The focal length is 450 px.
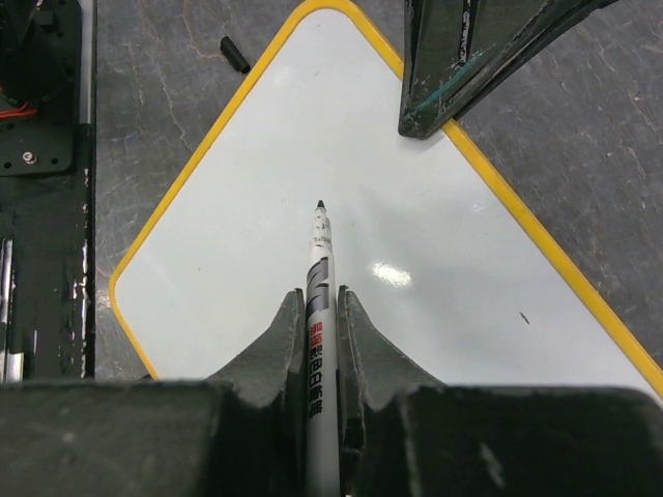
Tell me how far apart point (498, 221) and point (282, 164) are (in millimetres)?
109

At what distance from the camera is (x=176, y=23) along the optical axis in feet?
1.51

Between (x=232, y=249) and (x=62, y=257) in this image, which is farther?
(x=62, y=257)

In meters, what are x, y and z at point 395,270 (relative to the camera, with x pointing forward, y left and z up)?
(0.209, -0.030, -0.010)

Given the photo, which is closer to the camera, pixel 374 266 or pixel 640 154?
pixel 374 266

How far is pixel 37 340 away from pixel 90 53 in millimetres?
282

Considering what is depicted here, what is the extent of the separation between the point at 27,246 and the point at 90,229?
0.170 ft

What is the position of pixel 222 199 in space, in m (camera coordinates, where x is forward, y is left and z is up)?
(0.250, 0.061, 0.027)

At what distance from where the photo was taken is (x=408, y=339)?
208 mm

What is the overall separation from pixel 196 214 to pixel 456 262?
0.15 m

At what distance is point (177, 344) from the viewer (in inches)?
11.08

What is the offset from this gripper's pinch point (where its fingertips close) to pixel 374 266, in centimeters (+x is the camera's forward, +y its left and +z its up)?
(6.4, -2.3, 0.9)

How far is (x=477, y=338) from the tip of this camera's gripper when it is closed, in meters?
0.08

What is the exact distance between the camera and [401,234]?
0.678 feet

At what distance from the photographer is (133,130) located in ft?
1.38

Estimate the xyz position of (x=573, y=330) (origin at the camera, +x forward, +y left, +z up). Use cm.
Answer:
(18.5, -10.0, -3.4)

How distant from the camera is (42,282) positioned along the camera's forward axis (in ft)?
1.23

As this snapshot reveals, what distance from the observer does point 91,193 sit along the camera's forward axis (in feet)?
1.33

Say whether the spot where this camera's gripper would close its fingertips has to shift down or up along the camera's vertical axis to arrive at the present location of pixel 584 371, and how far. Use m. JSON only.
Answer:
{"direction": "down", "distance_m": 0.033}

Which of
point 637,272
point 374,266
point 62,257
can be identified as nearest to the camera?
point 374,266

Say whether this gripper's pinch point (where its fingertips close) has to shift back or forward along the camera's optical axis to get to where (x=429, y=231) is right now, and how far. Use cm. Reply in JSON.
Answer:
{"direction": "forward", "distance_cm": 5.2}

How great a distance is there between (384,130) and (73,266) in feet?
1.01

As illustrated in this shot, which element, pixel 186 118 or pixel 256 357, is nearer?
pixel 256 357

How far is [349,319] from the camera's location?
0.365 ft

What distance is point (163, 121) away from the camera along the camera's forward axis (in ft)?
1.40

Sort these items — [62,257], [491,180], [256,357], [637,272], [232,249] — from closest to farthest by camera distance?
1. [256,357]
2. [491,180]
3. [232,249]
4. [62,257]
5. [637,272]

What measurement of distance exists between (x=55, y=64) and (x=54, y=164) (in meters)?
0.09
